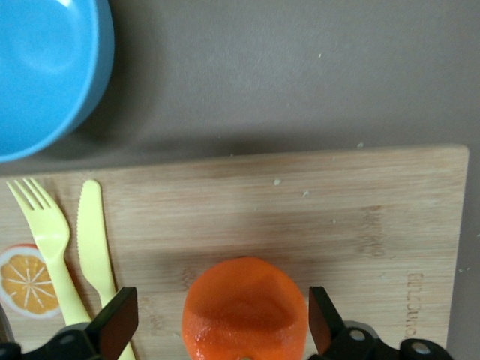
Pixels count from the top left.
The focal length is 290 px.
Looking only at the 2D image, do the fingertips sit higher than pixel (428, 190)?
no
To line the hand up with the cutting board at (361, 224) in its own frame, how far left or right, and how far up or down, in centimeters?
right: 8.7 cm, up: 3.4 cm
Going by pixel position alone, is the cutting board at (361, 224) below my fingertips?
no
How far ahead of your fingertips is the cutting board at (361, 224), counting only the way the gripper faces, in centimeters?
approximately 2.5 cm
